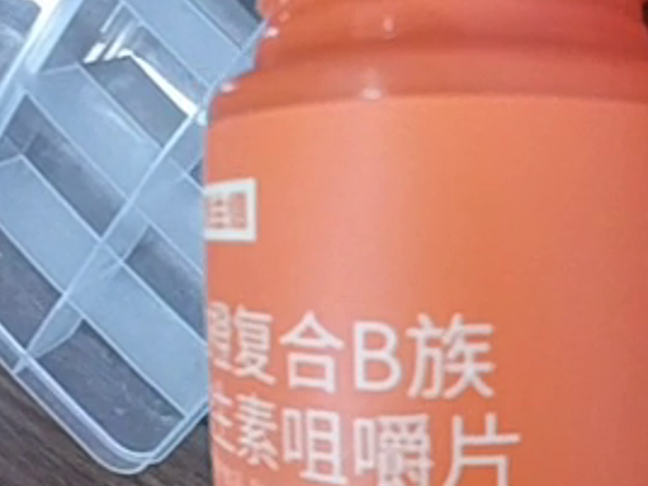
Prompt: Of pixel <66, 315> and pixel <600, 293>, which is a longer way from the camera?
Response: I think pixel <66, 315>.

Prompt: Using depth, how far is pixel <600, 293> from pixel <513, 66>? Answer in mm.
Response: Best guess: 19 mm.

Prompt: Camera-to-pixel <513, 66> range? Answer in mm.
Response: Estimated at 60 mm.

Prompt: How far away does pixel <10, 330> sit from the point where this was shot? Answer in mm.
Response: I'd estimate 180 mm.

